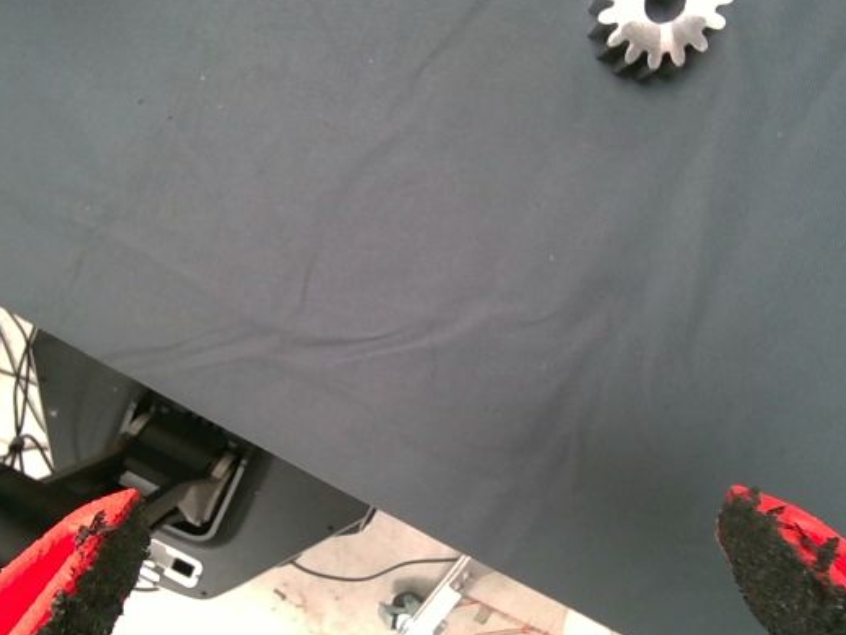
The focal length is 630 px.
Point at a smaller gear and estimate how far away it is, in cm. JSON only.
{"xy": [654, 10], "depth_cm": 25.8}
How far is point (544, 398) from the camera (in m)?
0.328
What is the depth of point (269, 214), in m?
0.320
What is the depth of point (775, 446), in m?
0.318
